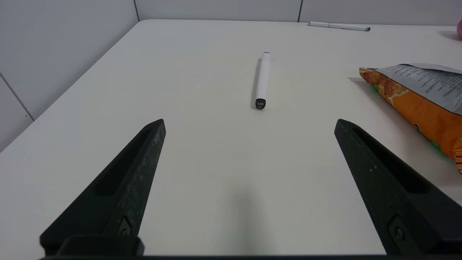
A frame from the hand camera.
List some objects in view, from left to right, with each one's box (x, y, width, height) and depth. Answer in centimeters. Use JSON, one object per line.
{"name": "white marker", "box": [255, 52, 15, 57], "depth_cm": 32.9}
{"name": "orange snack bag", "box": [359, 64, 103, 109], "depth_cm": 25.2}

